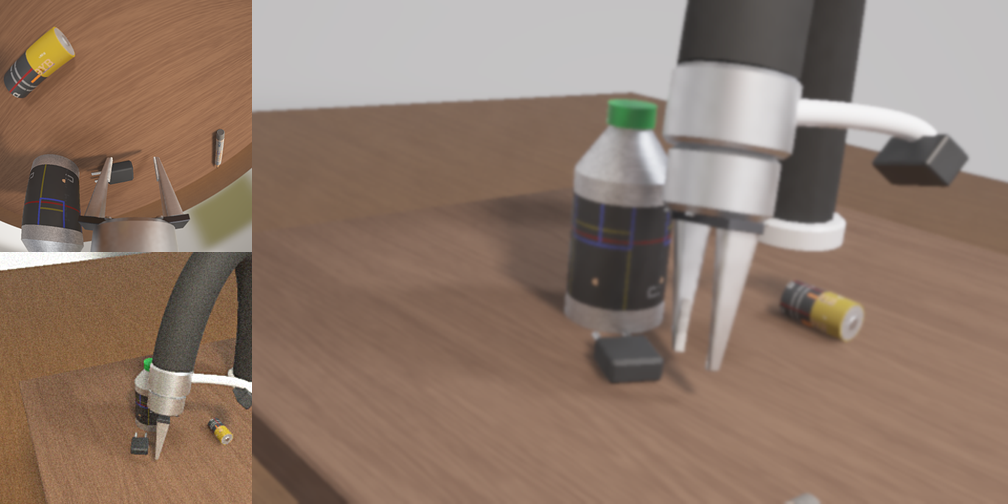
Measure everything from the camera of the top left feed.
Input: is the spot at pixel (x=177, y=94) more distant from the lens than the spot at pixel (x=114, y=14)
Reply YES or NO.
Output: YES
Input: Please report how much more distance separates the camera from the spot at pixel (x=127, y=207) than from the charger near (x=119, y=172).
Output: About 121 mm.
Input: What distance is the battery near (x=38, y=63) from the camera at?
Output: Its depth is about 71 mm.
